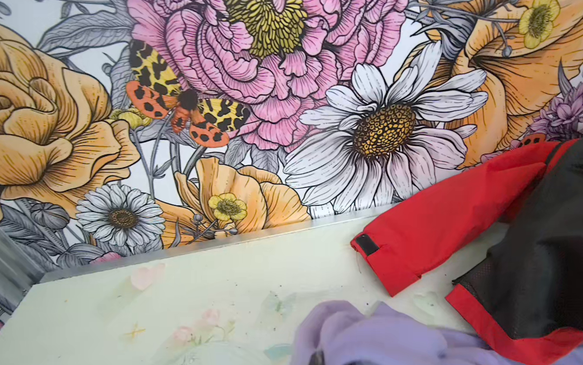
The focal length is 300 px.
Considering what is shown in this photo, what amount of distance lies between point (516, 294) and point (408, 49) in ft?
1.042

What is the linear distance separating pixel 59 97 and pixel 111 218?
0.186m

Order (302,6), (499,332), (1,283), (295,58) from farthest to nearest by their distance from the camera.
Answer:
(1,283) > (295,58) > (302,6) > (499,332)

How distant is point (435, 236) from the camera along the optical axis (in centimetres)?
40.1

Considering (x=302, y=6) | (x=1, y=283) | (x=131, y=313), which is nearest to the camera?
(x=302, y=6)

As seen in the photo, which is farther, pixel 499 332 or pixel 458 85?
pixel 458 85

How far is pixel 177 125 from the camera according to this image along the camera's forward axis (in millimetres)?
454

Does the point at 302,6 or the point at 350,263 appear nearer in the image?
the point at 302,6

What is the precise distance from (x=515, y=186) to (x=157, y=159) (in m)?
0.534

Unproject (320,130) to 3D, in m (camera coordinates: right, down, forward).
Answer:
(0.049, -0.074, 0.462)

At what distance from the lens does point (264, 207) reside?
1.751 feet

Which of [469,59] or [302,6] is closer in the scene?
[302,6]

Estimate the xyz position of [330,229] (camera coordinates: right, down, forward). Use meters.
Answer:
(0.068, 0.075, 0.498)

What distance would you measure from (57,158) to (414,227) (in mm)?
526

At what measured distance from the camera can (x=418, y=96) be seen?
0.438 meters

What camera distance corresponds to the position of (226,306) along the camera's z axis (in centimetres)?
41.9

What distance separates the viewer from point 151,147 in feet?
1.546

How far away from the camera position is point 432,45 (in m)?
0.402

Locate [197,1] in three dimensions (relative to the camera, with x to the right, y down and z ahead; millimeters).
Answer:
(-105, -197, 379)

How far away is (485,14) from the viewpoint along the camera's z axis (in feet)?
1.257

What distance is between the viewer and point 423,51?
16.00 inches

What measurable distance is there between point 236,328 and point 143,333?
0.126 metres
